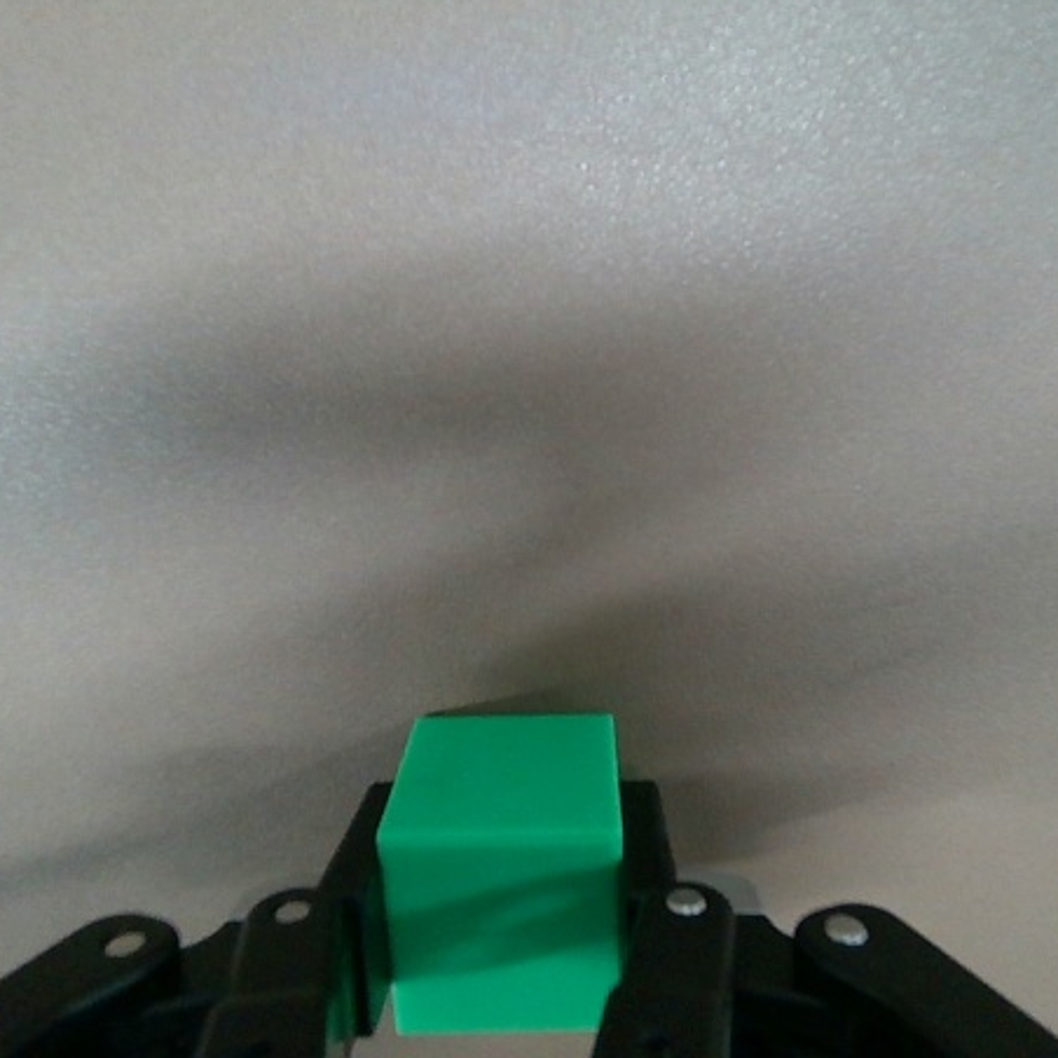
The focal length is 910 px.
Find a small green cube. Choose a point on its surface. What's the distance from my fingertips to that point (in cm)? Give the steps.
Where the fingertips would meet: pixel (512, 829), depth ≈ 16.4 cm
Small green cube: pixel (504, 900), depth ≈ 12.5 cm
Forward = object depth - fingertip depth = 12.5 - 16.4 = -3.9 cm
Right of the fingertips ≈ 0.1 cm
Down from the fingertips ≈ -0.4 cm
Straight-line distance = √(forward² + right² + down²) = √((-3.9)² + 0.1² + (-0.4)²) = 3.9 cm
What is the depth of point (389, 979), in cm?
13.5
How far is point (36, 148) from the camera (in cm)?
13.4
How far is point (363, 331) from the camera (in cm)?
14.1
